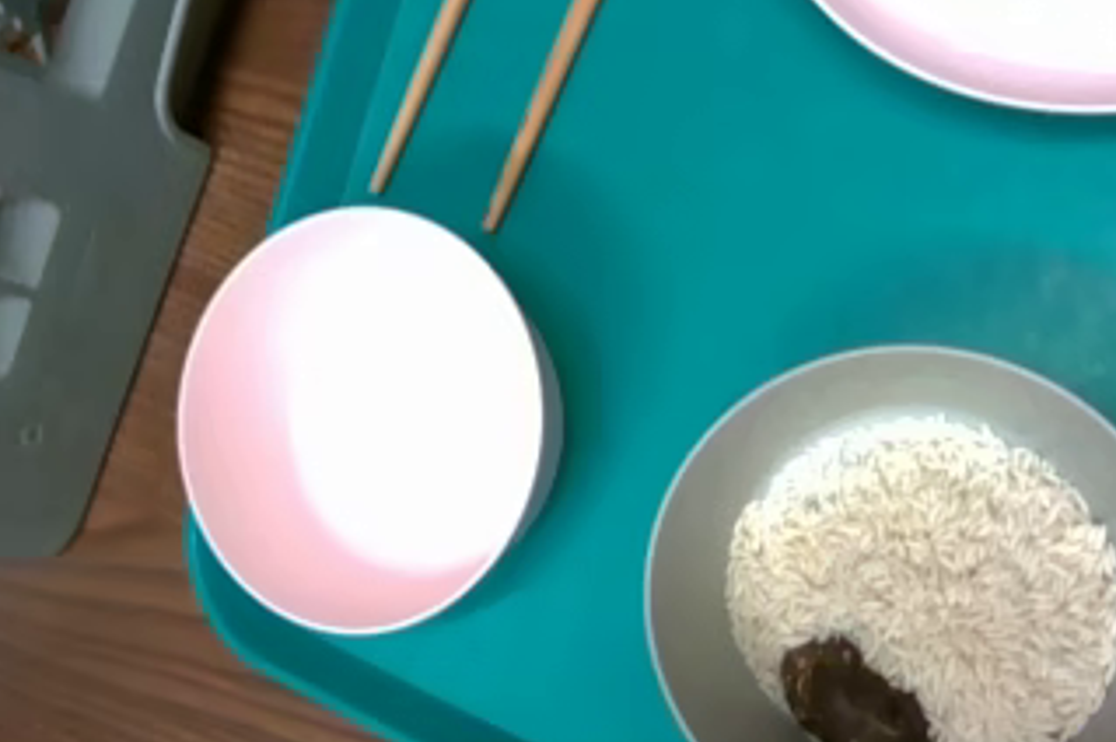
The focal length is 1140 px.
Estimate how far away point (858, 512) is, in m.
0.29
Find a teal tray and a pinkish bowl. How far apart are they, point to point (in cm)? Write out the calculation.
Teal tray: pixel (781, 211), depth ≈ 31.5 cm
Pinkish bowl: pixel (369, 393), depth ≈ 35.9 cm
Difference in the image plane ≈ 12.8 cm
Depth difference = 35.9 - 31.5 = 4.4 cm
Distance = √(difference in the image plane² + depth difference²) = √(12.8² + 4.4²) = 13.5 cm
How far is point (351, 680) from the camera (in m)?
0.37
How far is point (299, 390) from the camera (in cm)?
35.9
